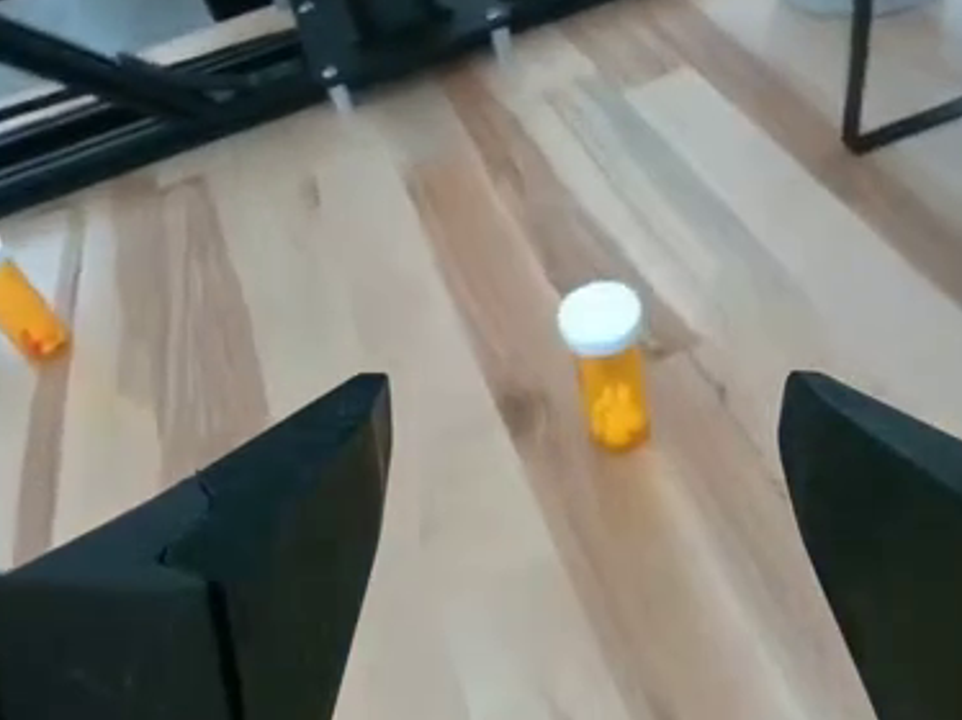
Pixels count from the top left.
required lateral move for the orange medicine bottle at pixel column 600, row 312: right
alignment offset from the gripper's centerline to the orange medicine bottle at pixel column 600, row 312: right 1.8 cm, down 5.1 cm
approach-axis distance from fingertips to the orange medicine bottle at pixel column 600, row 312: 14.7 cm
